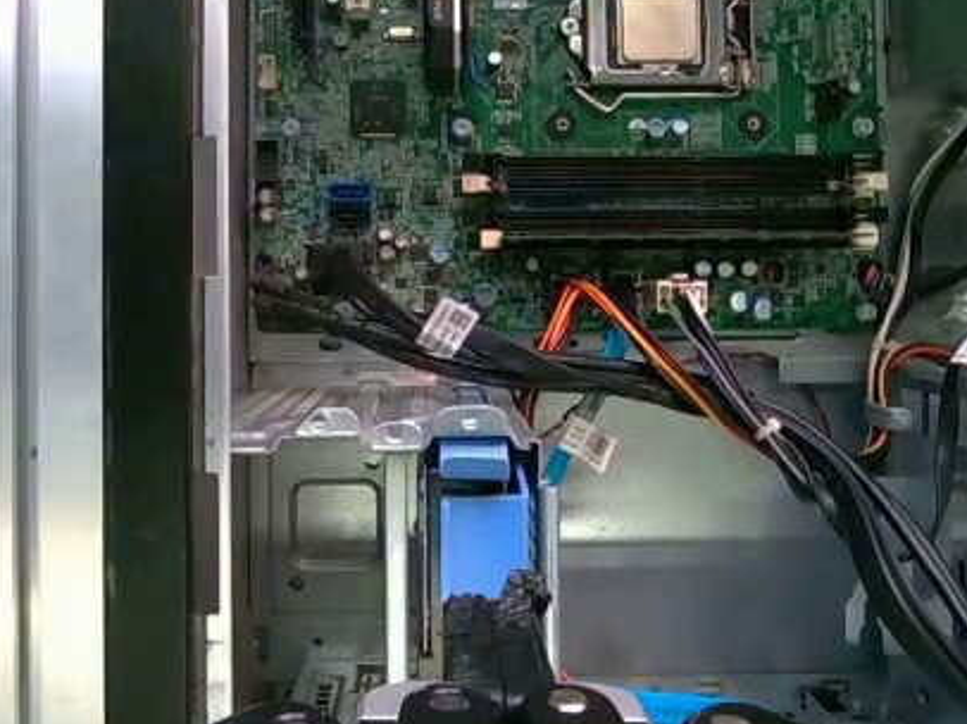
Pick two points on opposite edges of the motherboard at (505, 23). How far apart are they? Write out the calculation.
True span ≈ 24.2 cm
Edge pixels: (253, 23), (875, 23)
Span in the image = 875 − 253 = 622 px
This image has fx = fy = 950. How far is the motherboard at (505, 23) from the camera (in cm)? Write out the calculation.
Distance from the camera = focal length × true span ÷ span in the image = 950 × 24.2 ÷ 622 = 37.0 cm
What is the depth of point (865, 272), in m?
0.355
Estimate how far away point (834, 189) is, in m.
0.358
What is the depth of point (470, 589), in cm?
22.2
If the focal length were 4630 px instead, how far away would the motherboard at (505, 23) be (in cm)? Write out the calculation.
Distance from the camera = focal length × true span ÷ span in the image = 4630 × 24.2 ÷ 622 = 180.1 cm
